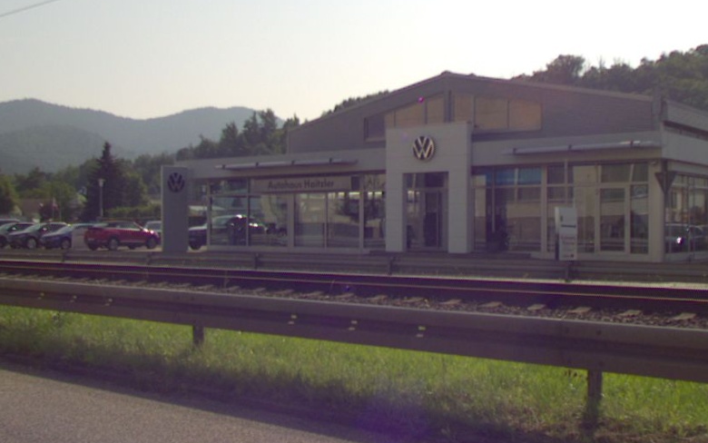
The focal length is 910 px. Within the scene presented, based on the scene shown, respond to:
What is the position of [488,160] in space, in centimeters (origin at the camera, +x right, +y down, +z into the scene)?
(467, -208, 3118)

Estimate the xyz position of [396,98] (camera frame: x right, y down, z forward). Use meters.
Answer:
(1.65, -4.65, 34.95)

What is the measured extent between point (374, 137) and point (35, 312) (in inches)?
1137

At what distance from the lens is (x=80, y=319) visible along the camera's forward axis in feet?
35.1

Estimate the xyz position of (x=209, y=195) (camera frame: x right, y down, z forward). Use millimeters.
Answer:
(-6618, -1170, 41580)

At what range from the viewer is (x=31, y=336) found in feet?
31.0

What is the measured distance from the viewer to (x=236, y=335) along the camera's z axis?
9147 millimetres

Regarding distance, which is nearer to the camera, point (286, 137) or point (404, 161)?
point (404, 161)

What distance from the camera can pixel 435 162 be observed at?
3214 cm

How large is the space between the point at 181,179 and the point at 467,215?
14477 millimetres

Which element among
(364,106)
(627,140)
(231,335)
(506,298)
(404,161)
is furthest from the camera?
(364,106)

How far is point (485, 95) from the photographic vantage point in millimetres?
32533

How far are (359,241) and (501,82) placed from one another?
848 centimetres

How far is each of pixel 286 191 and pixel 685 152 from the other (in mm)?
16290

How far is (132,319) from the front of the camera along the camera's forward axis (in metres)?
8.85

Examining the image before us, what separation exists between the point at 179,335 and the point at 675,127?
2480cm

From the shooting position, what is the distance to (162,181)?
39515mm

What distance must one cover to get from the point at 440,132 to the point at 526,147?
128 inches

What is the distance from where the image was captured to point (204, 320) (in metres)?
8.07

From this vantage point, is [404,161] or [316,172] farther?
[316,172]

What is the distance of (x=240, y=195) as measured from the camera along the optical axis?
4035 cm

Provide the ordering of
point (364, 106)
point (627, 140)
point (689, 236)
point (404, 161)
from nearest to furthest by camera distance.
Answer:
point (627, 140)
point (689, 236)
point (404, 161)
point (364, 106)

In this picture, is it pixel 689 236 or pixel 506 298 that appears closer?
pixel 506 298
